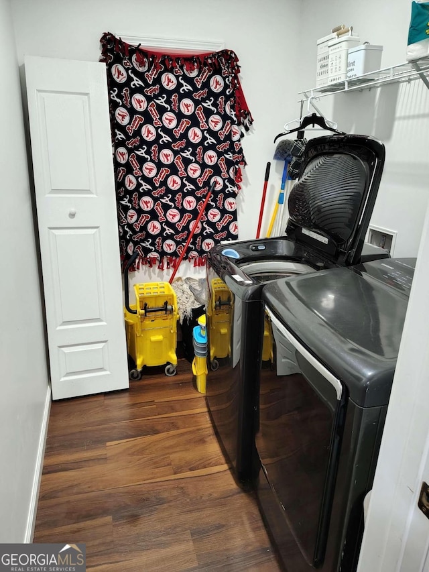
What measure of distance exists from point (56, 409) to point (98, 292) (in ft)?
2.44

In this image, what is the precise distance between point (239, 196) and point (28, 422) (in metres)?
2.08

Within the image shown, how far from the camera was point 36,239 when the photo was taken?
246 cm

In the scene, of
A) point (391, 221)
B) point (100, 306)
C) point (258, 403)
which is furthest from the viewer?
point (100, 306)

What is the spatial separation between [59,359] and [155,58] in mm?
1987

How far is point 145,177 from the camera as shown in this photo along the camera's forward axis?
2.77 metres

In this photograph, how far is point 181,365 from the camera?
115 inches

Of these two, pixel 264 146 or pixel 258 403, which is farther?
pixel 264 146

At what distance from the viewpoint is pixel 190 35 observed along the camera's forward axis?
2662 millimetres

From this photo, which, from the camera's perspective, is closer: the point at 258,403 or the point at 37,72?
the point at 258,403

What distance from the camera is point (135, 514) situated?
172 cm

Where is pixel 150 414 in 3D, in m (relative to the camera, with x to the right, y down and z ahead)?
(-0.38, 0.75, 2.38)

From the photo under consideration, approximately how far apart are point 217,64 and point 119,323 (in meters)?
1.84

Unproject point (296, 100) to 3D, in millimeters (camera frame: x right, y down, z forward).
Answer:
(603, -1364, 2967)

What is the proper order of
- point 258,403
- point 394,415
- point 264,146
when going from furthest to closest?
1. point 264,146
2. point 258,403
3. point 394,415

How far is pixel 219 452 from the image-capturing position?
2.09 m

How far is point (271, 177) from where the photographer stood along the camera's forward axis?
307cm

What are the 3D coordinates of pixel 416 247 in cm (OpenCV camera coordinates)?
(95, -18, 189)

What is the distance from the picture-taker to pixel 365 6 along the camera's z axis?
2115 mm

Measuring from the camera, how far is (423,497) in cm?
57

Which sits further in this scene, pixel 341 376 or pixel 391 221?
pixel 391 221

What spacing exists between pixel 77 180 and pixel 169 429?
149 centimetres

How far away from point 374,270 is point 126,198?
1.83 m
